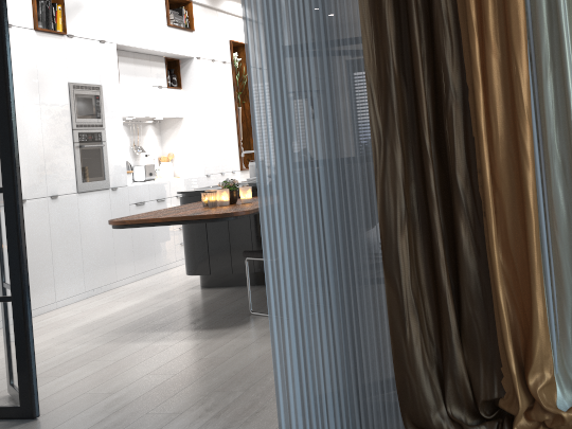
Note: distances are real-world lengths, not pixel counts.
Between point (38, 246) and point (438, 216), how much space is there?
16.8 ft

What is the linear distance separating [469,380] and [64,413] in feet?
6.86

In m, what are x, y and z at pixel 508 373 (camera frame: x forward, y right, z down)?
(3.57, 0.84, 0.59)

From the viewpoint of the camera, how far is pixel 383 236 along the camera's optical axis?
3.58 m

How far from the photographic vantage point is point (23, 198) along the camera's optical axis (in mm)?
7757

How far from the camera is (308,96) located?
3.80m

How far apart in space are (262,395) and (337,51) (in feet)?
5.90

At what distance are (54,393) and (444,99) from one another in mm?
2764

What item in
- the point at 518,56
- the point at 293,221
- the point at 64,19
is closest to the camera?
the point at 518,56

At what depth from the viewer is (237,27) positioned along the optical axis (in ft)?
41.9

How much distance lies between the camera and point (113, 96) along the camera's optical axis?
9296mm

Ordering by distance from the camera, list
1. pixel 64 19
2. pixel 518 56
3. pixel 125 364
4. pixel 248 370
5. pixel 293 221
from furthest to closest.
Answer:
pixel 64 19
pixel 125 364
pixel 248 370
pixel 293 221
pixel 518 56

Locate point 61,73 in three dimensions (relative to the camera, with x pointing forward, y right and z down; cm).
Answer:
(840, -201, -126)

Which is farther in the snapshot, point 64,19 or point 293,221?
point 64,19

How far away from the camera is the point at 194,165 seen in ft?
37.5

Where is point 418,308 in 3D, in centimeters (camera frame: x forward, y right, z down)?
(360, 51, 35)

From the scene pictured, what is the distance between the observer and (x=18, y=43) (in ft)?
25.5

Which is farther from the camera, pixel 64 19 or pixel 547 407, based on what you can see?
pixel 64 19

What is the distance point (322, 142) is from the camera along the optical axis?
3824 mm

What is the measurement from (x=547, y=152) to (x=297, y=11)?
3.76 ft

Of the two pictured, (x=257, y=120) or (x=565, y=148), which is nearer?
(x=565, y=148)

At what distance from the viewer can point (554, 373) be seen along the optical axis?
3593 millimetres

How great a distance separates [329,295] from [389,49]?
3.38 ft
